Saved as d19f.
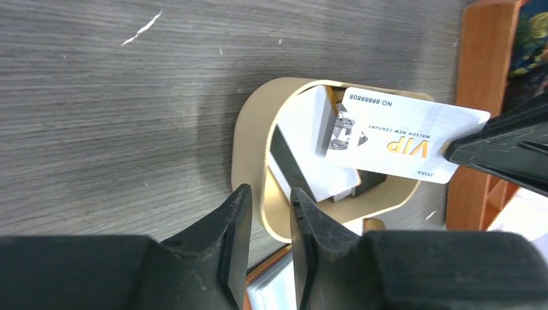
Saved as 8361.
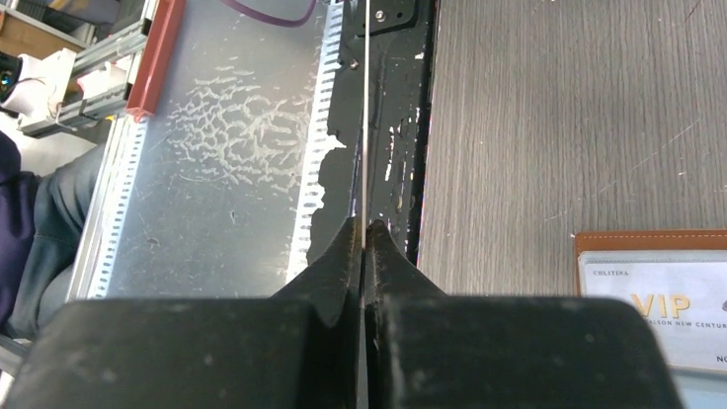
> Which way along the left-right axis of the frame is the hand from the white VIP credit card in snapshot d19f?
Left.
